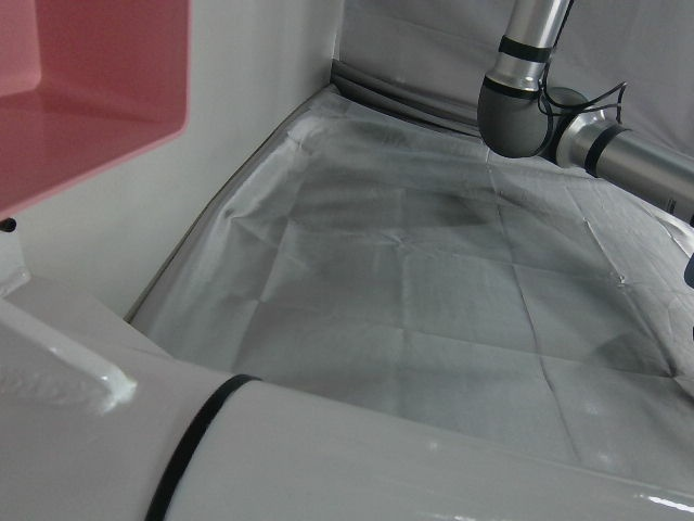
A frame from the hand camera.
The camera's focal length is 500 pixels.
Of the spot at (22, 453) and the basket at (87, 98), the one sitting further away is the basket at (87, 98).
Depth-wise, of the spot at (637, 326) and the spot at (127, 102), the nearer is the spot at (127, 102).
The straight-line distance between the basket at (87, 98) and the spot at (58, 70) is 1.0 inches.
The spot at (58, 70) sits 12.9 inches from the camera.
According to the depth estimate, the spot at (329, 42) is 46.9 inches from the camera.
